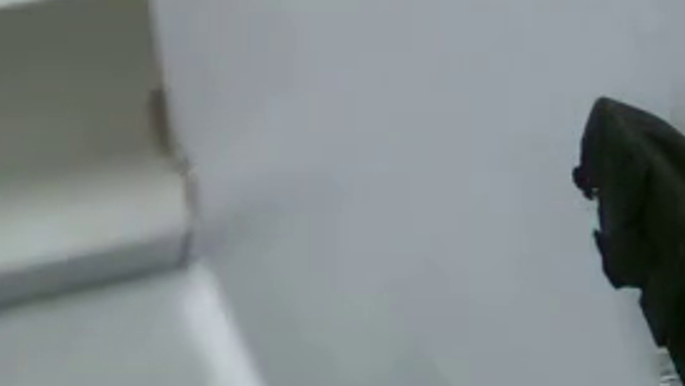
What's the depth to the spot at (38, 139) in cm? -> 67.1 cm
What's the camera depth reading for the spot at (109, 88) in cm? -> 69.6 cm
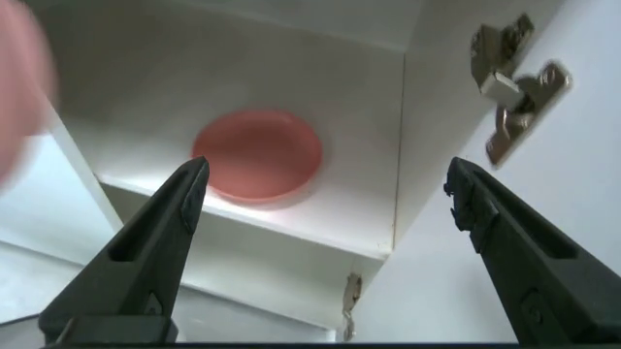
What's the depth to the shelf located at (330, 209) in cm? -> 36.3 cm
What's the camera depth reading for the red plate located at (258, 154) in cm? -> 38.8 cm
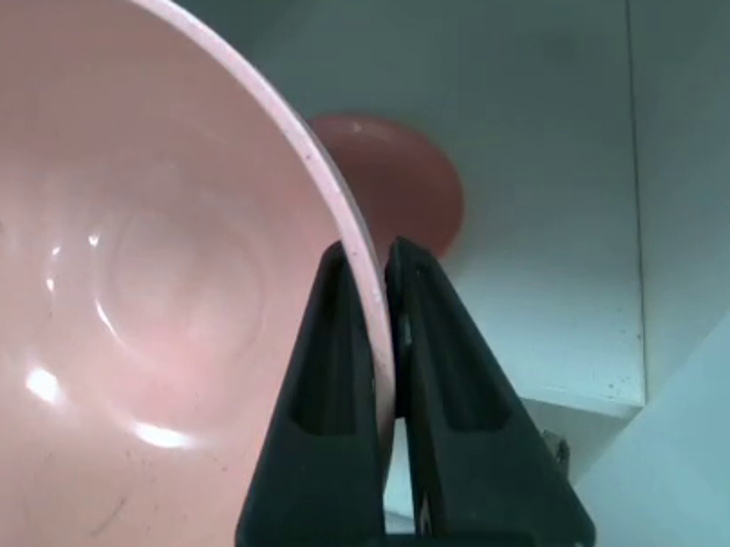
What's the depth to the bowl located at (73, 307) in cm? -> 16.0 cm
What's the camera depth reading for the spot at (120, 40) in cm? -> 11.3 cm
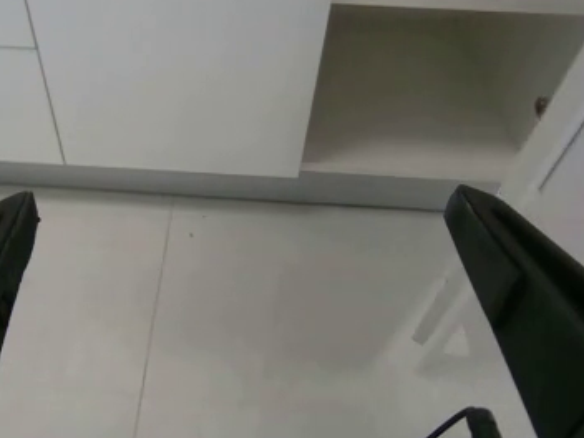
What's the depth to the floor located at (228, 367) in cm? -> 75.6 cm
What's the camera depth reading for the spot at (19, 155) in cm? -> 82.0 cm
